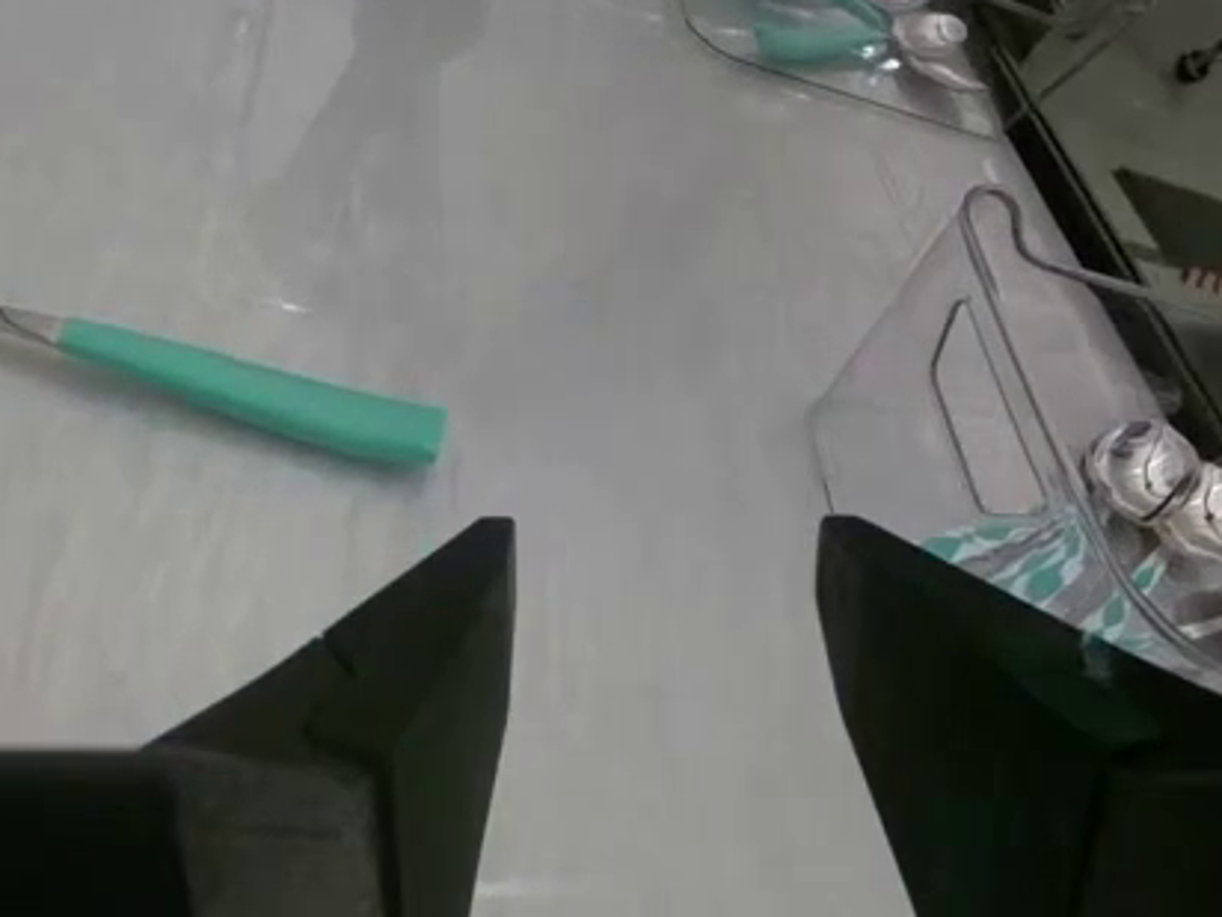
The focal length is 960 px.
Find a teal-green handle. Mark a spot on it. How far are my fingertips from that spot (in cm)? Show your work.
Where the fingertips would meet: pixel (663, 550), depth ≈ 10.9 cm
Teal-green handle: pixel (360, 425), depth ≈ 28.0 cm
Ahead = object depth - fingertip depth = 28.0 - 10.9 = 17.1 cm
Right of the fingertips ≈ -7.2 cm
Down from the fingertips ≈ -0.7 cm
Distance = sqrt(ahead^2 + right^2 + down^2) = sqrt(17.1^2 + (-7.2)^2 + (-0.7)^2) = 18.6 cm
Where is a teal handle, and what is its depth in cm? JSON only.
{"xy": [787, 43], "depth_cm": 54.0}
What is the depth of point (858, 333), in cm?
42.6
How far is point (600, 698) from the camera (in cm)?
27.4
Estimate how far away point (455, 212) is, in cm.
36.7
